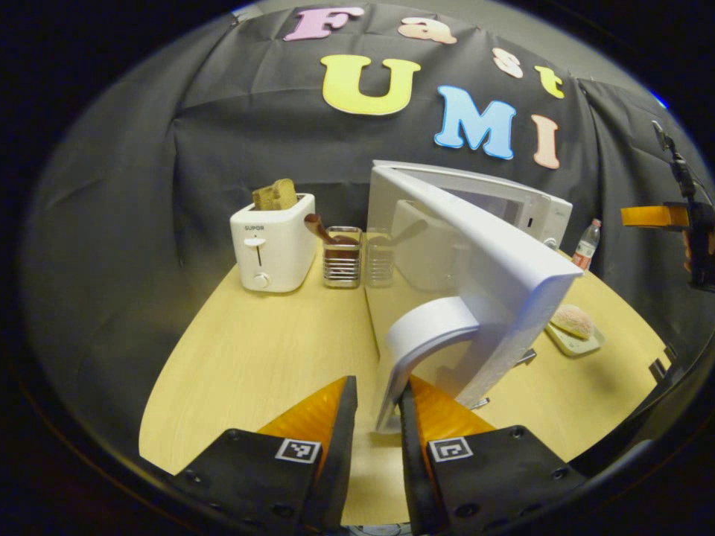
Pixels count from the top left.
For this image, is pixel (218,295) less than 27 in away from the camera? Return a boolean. true
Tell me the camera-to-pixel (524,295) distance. 2.8 in
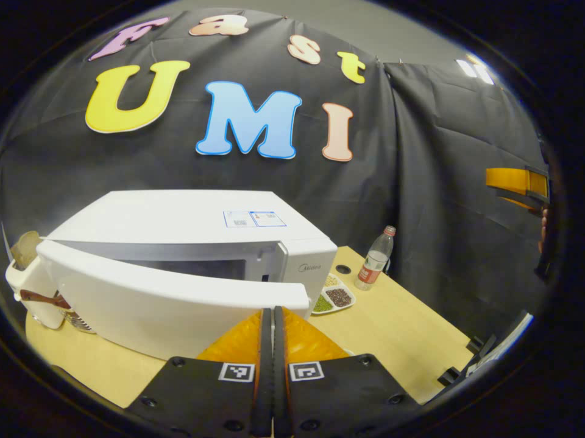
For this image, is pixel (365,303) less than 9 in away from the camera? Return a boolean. false
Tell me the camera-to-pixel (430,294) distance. 31.9 in
